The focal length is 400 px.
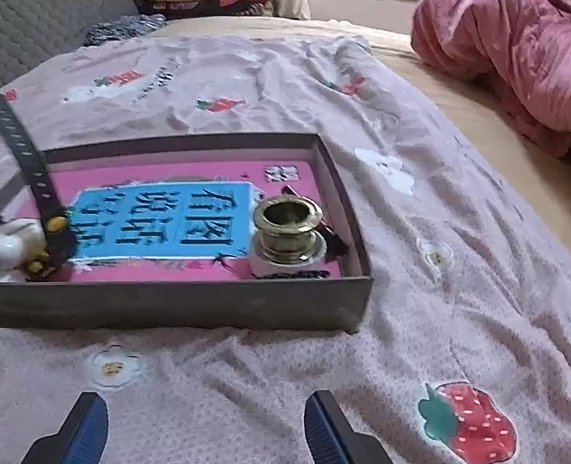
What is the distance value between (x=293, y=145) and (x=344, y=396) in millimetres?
274

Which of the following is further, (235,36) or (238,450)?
(235,36)

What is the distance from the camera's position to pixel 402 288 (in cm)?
25.7

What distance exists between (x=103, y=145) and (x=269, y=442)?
0.345 metres

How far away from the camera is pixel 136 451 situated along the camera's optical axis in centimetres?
16.0

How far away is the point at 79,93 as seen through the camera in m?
0.630

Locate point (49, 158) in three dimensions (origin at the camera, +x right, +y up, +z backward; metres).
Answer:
(-0.256, 0.091, -0.382)

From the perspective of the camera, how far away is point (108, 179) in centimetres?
37.2

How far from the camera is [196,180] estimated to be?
14.59 inches

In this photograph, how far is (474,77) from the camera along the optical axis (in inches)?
34.24

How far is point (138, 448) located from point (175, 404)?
3.3cm

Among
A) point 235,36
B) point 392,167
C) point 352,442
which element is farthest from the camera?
point 235,36

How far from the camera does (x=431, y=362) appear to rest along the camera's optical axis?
0.211 m

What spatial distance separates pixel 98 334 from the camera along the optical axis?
8.67 inches

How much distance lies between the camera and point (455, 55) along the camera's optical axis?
830mm

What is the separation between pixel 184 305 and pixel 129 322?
3.9 centimetres

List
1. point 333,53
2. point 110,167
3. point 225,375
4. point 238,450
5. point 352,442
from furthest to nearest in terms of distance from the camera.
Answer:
point 333,53 > point 110,167 > point 225,375 > point 238,450 > point 352,442

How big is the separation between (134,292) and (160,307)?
0.060 ft

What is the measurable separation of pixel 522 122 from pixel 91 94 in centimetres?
80.3

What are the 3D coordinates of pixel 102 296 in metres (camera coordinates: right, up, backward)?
(-0.103, -0.035, -0.205)

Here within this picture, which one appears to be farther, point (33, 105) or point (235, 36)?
point (235, 36)

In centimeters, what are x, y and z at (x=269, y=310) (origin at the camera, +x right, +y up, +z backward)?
(-0.8, -4.4, -22.0)

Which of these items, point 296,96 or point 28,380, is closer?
point 28,380
